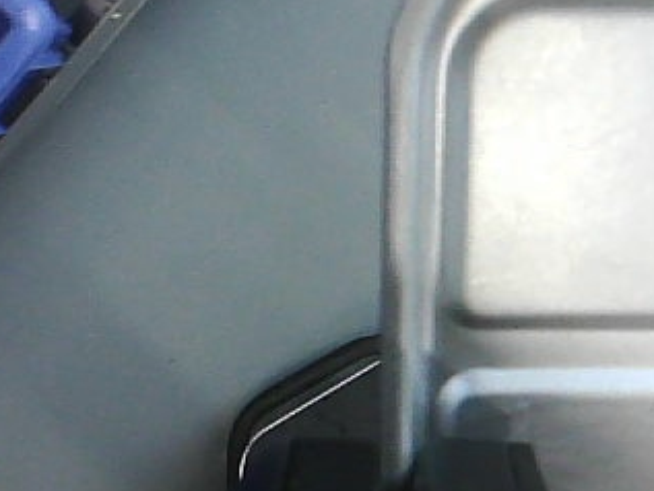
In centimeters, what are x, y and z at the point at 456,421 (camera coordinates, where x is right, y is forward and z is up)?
(1.6, 12.7, -2.2)

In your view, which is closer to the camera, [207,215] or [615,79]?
[615,79]

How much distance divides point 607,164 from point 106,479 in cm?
92.4

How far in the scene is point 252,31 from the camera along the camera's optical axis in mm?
940

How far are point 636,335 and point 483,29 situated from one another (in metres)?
0.042

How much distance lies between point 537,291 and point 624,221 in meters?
0.014

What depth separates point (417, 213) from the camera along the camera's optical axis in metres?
0.122

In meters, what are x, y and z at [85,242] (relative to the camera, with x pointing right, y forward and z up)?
(-0.223, 0.961, 0.002)

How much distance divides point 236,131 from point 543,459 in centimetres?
83.8

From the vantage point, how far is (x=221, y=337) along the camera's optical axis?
971mm

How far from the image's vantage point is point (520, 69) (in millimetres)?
123

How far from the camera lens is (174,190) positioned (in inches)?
37.60

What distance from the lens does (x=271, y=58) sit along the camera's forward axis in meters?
0.942

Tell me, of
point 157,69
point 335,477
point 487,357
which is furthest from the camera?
point 157,69

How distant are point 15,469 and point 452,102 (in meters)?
0.940

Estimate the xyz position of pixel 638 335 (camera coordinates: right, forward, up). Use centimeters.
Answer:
(3.9, 12.7, -1.1)

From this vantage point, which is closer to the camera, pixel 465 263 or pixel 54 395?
pixel 465 263

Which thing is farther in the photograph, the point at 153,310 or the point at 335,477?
the point at 153,310

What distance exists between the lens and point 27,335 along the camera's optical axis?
0.968 meters

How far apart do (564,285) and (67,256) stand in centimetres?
87.8

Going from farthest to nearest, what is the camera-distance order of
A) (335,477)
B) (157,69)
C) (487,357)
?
(157,69) → (487,357) → (335,477)

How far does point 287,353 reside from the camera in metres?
0.969

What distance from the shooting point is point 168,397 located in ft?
3.198
